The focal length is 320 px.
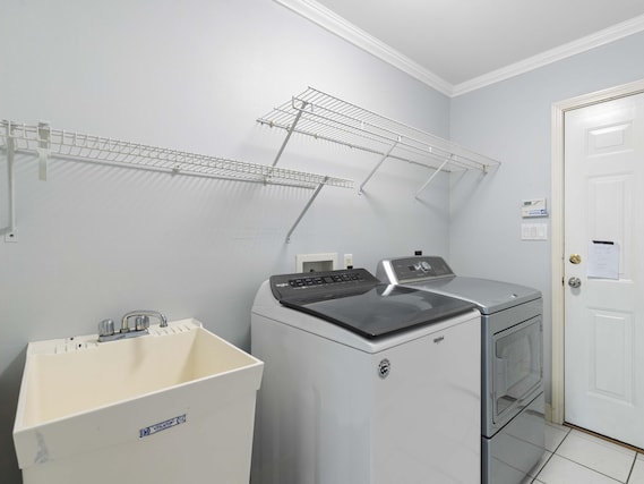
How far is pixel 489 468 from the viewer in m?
1.42

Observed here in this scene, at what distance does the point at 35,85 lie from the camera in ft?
3.73

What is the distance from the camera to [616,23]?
196cm

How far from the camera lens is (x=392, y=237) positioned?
93.0 inches

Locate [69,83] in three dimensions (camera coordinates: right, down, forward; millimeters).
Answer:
(-909, -573, 1191)

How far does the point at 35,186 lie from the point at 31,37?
19.9 inches

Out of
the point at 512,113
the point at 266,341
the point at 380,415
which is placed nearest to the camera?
the point at 380,415

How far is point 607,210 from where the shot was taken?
2059 millimetres

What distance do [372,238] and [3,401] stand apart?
6.17 ft

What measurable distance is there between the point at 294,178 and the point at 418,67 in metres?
1.62

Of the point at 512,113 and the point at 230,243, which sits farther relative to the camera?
the point at 512,113

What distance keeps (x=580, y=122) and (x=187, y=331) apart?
2786mm

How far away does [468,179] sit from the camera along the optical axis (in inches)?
109

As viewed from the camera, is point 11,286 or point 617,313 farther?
point 617,313

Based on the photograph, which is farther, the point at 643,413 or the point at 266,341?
the point at 643,413

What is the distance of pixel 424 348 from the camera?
3.79 feet

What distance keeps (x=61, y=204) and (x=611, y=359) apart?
10.3ft

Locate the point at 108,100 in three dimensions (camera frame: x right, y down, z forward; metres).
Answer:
(-0.82, -0.54, 1.26)

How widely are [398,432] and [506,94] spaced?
268 centimetres

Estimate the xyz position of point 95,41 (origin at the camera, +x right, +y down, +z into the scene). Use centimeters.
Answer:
(-85, -76, 124)

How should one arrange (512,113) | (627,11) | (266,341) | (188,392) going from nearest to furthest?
(188,392) → (266,341) → (627,11) → (512,113)

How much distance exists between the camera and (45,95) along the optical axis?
3.78 feet

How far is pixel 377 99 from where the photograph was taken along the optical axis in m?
2.25
